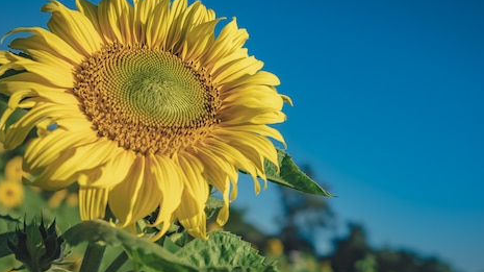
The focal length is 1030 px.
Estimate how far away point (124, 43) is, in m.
0.657
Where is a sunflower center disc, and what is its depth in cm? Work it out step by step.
Pixel: (146, 98)
Opposite edges: (75, 77), (218, 121)
Size in pixels = √((218 − 75)² + (121 − 77)²) = 150 px
Real size ≈ 9.2 cm
Depth = focal length × real size ÷ size in pixels = 1030 × 9.2 ÷ 150 = 63.2 cm
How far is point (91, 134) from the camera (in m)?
0.609
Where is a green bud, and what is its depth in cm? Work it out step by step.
Pixel: (37, 246)
Opposite edges: (7, 240), (62, 253)
Size in pixels = √((62 − 7)² + (253 − 240)²) = 57 px
Real size ≈ 3.3 cm
Depth = focal length × real size ÷ size in pixels = 1030 × 3.3 ÷ 57 = 59.6 cm
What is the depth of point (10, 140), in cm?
59.8
